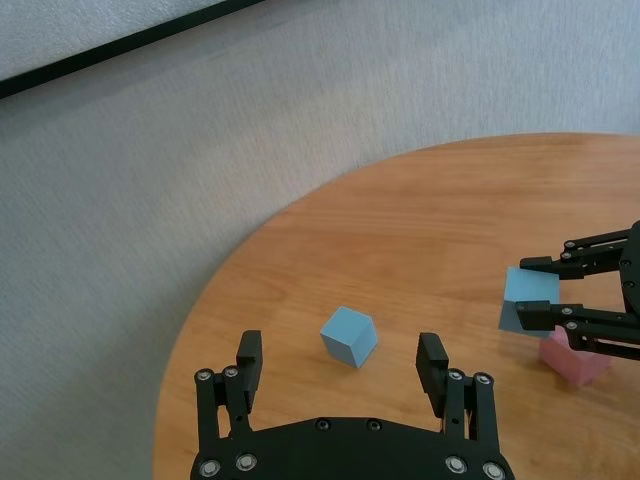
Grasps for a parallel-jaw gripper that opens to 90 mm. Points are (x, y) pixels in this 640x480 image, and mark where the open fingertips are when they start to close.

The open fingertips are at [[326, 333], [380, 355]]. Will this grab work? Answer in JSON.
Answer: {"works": true}

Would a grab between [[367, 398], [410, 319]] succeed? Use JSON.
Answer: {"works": false, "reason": "misses"}

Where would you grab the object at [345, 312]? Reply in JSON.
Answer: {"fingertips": [[321, 324], [386, 369]]}

